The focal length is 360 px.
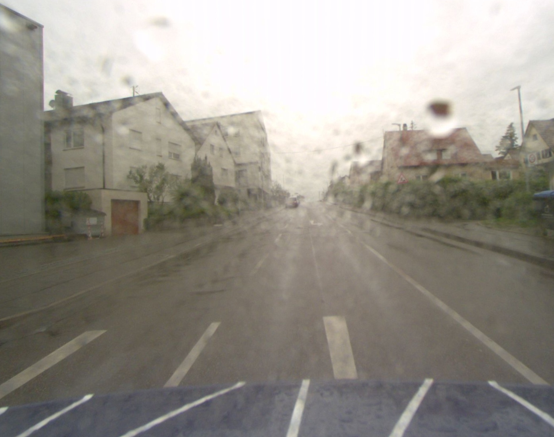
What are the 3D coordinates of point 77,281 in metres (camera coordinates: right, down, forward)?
(-4.43, 1.40, 8.74)

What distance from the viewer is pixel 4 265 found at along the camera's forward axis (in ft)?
36.8

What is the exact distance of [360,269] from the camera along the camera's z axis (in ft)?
26.7

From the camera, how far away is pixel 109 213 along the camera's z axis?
21511 mm

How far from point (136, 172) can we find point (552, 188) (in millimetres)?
25172

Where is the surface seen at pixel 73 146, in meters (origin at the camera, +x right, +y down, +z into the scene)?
(-14.09, -5.14, 26.66)

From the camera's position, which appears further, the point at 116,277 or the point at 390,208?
the point at 390,208

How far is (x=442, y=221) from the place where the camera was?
1862 cm

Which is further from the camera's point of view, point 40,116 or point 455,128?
point 455,128

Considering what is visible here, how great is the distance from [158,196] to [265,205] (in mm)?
28088

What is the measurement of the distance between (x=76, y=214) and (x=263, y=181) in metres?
44.5

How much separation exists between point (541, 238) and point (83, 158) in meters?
26.9

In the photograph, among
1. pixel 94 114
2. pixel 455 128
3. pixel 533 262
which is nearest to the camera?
pixel 533 262

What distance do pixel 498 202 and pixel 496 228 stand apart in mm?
8144

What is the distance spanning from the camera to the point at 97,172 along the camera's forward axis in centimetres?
2571

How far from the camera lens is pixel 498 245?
9.51 meters

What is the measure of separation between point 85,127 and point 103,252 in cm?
1633

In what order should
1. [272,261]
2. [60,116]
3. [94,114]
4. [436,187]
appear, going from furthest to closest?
1. [60,116]
2. [94,114]
3. [436,187]
4. [272,261]

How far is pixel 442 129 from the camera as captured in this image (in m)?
44.8

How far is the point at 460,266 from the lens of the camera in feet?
25.5

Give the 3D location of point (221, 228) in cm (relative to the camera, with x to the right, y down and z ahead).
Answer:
(-318, 54, 2239)

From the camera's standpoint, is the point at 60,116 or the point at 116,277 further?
the point at 60,116

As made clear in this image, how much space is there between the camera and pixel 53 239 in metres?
17.7
